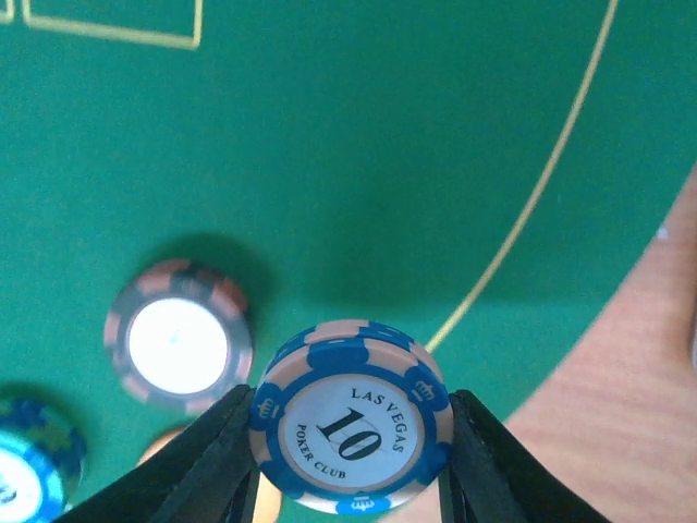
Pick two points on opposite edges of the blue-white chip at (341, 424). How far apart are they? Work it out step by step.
True size ≈ 3.8 cm
Edge pixels: (251, 424), (452, 424)
Size in the image = 452 - 251 = 201 px
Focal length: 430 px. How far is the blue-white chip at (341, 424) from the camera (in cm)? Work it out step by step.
Depth = focal length * true size / size in the image = 430 * 3.8 / 201 = 8.1 cm
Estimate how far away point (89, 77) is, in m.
0.108
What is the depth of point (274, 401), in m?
0.079
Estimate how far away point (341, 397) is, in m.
0.078
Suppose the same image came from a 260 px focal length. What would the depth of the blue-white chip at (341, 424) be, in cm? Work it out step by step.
Depth = focal length * true size / size in the image = 260 * 3.8 / 201 = 4.9 cm
